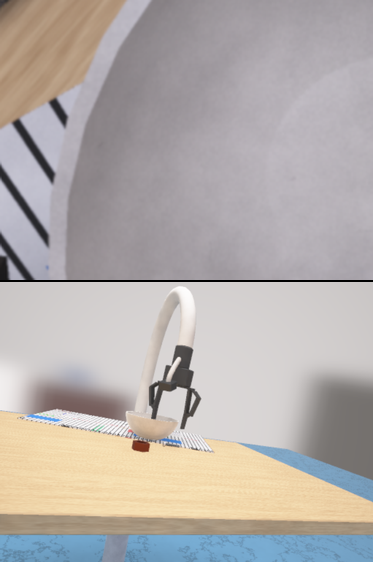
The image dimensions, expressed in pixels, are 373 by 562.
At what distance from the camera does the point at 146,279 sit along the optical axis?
0.13 m

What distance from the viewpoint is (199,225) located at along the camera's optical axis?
0.15m

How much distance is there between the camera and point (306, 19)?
0.14 metres

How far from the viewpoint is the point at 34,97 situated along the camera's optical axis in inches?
6.27

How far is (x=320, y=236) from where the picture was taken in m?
0.16

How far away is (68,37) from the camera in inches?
6.11

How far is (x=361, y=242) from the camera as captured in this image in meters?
0.17

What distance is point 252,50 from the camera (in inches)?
5.53

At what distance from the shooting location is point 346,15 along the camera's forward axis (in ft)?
0.47

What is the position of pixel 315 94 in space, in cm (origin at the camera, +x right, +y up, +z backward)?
(3.6, 1.3, -15.3)
